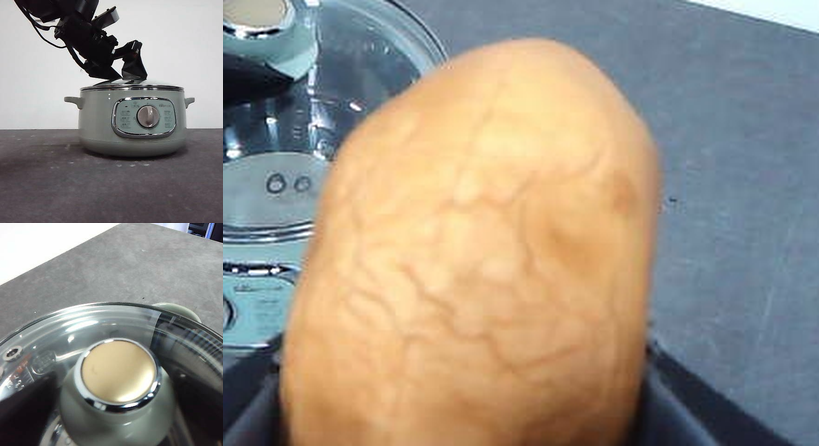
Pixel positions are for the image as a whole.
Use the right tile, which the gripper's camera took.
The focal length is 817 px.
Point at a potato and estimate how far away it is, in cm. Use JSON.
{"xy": [472, 329], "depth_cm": 9.4}
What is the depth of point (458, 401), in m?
0.09
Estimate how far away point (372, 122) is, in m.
0.11
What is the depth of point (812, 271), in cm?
62.2
